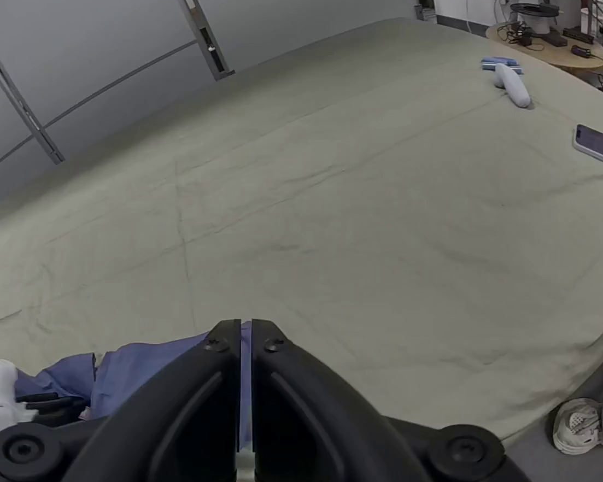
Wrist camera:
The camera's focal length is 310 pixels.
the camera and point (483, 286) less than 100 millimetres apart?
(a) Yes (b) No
b
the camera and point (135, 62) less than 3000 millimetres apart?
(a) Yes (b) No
a
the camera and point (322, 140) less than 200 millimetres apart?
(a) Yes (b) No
b
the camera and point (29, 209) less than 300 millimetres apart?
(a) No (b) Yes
a
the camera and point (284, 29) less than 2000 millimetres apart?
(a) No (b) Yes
b
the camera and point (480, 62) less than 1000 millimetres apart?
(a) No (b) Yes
b
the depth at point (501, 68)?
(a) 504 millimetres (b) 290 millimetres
a
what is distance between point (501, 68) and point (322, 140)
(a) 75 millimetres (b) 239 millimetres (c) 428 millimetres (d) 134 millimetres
c
